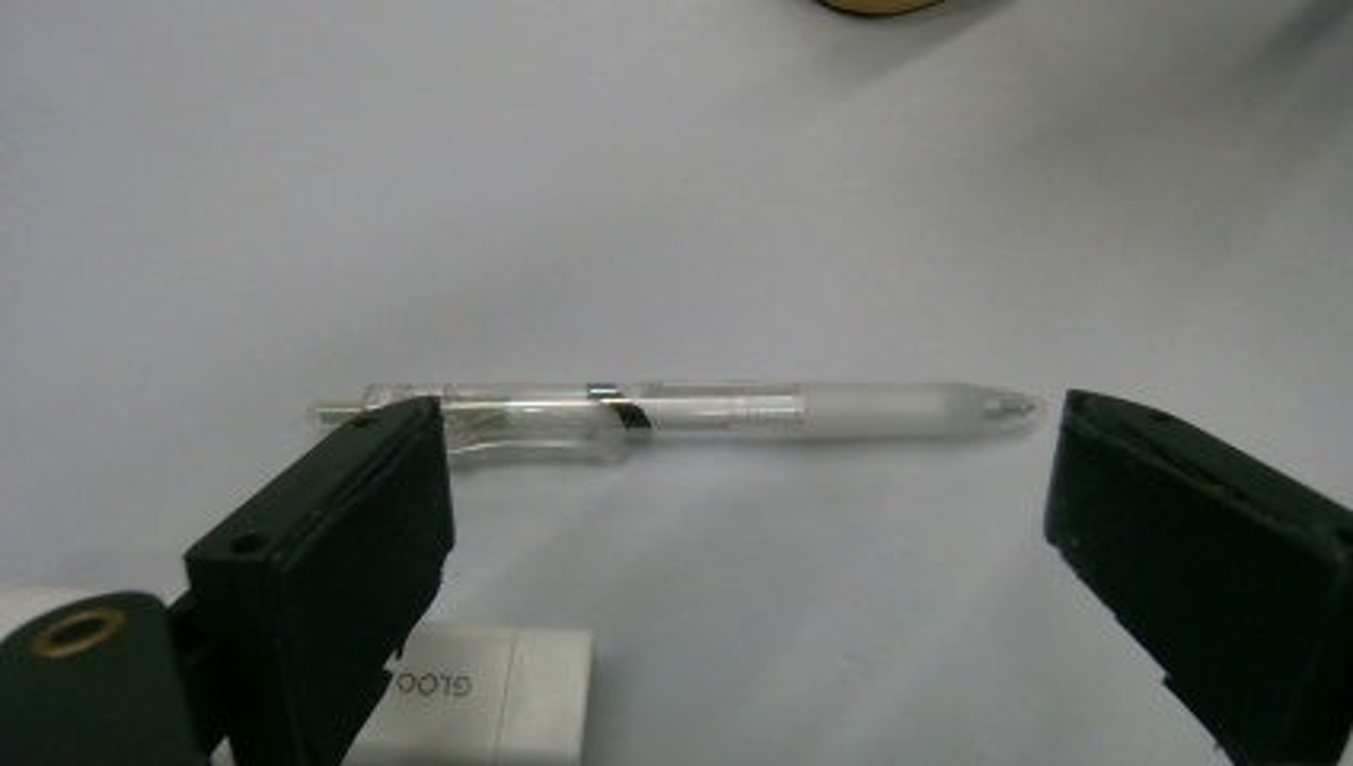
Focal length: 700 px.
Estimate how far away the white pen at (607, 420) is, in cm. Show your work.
Real size ≈ 15.6 cm
Endpoints: (317, 423), (1041, 417)
Apparent size = √((1041 − 317)² + (423 − 417)²) = 724 px
Depth = focal length × real size ÷ apparent size = 700 × 15.6 ÷ 724 = 15.1 cm
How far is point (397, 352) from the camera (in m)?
0.15
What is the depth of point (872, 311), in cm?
16.7
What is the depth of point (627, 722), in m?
0.12
